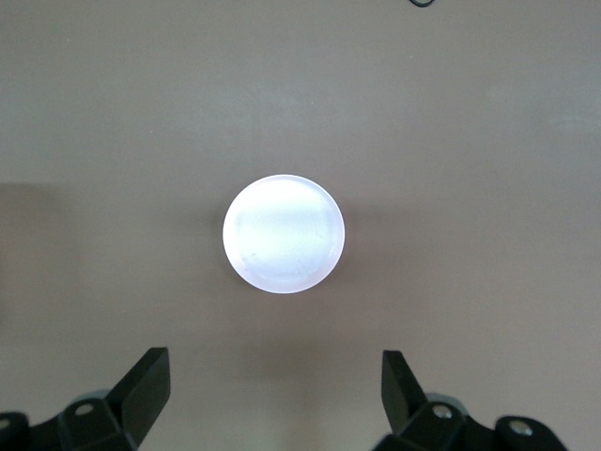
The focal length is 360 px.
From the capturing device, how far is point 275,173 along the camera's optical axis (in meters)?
0.552

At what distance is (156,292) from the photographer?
578 millimetres

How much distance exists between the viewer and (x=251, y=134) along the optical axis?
539 mm

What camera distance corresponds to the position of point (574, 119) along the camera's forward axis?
1.834ft

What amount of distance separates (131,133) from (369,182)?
36.1 cm

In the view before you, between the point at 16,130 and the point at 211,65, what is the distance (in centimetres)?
29.8

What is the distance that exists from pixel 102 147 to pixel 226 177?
186 mm

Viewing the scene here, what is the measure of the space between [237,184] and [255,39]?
0.208m

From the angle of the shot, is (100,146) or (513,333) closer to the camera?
(100,146)

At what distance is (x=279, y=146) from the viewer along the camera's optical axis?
544mm

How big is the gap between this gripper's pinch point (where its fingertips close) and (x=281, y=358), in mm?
475

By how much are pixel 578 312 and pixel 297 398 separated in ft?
1.669

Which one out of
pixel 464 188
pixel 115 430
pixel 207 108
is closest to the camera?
pixel 115 430

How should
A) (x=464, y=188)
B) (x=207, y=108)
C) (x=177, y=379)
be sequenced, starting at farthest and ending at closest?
(x=177, y=379) → (x=464, y=188) → (x=207, y=108)

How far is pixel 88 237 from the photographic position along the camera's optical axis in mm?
556

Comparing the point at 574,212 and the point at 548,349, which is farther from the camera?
the point at 548,349

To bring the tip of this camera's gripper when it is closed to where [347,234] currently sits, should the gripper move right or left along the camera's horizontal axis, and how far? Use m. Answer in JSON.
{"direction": "right", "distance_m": 0.082}

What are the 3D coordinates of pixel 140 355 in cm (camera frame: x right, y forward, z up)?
(-26.9, 59.7, -21.2)

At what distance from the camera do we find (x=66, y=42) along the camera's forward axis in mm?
503

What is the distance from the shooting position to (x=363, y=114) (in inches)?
21.33

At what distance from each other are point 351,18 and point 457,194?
0.307 m

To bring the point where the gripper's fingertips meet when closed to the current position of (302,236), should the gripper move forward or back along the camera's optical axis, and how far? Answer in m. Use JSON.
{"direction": "forward", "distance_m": 0.401}

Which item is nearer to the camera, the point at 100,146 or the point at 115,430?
the point at 115,430

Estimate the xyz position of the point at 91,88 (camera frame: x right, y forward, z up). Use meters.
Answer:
(-0.303, 0.516, 0.198)

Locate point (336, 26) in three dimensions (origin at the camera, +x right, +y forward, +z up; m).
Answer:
(0.048, 0.517, 0.287)

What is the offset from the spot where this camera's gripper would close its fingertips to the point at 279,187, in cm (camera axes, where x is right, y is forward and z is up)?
(-2.5, 38.3, 11.9)

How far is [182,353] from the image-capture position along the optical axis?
60.0 cm
